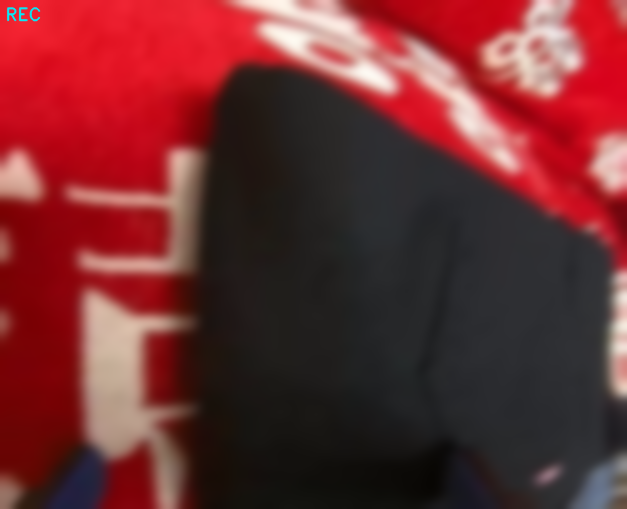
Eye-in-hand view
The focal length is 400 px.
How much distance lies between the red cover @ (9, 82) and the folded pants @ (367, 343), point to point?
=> 179 millimetres
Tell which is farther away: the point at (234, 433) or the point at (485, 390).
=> The point at (485, 390)
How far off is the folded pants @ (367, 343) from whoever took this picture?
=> 111 millimetres
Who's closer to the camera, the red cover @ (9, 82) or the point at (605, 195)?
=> The red cover @ (9, 82)
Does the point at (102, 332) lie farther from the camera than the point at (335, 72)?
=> No
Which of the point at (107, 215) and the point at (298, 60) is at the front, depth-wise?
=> The point at (107, 215)
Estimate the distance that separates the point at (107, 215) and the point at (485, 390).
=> 147 millimetres
